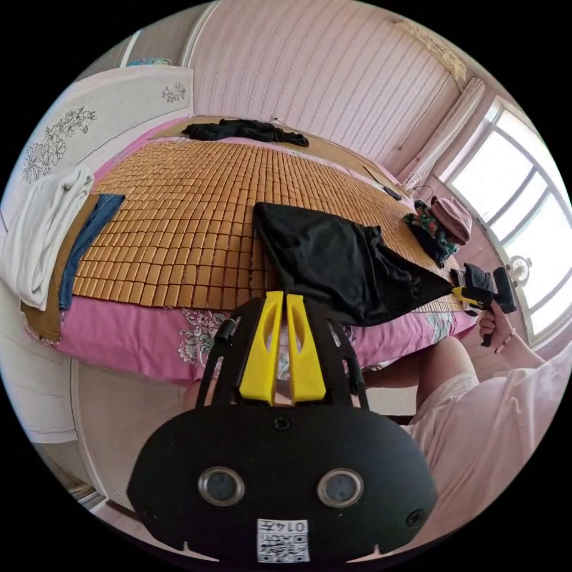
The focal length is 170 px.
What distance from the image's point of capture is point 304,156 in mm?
848

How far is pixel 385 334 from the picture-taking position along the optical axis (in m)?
0.40

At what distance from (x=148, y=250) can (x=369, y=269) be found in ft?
1.80

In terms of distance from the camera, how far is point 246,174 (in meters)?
0.53

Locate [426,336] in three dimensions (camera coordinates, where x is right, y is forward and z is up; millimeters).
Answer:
(485, 458, -159)

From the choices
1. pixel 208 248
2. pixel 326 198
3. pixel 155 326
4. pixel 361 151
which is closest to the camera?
pixel 155 326

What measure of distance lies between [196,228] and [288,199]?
0.32 meters

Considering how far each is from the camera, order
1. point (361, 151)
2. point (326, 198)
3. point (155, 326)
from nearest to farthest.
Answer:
point (155, 326) → point (326, 198) → point (361, 151)

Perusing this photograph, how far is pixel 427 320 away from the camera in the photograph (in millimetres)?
475

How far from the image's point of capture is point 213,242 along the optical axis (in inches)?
13.66

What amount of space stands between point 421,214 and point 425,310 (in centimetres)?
64.5

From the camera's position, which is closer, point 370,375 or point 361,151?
point 370,375

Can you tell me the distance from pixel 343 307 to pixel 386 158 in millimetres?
2298

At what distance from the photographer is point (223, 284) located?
0.31 metres

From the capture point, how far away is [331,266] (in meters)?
0.39

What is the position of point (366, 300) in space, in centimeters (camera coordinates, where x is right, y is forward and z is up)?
(18.8, 38.1, -2.1)

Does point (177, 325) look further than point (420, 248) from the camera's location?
No

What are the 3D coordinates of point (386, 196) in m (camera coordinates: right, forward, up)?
(0.714, 0.975, 0.693)

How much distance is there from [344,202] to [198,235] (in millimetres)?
608

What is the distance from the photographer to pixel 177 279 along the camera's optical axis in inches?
11.23

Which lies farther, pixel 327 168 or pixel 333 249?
pixel 327 168

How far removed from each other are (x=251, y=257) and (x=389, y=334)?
1.342ft

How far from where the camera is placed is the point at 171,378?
0.797 ft
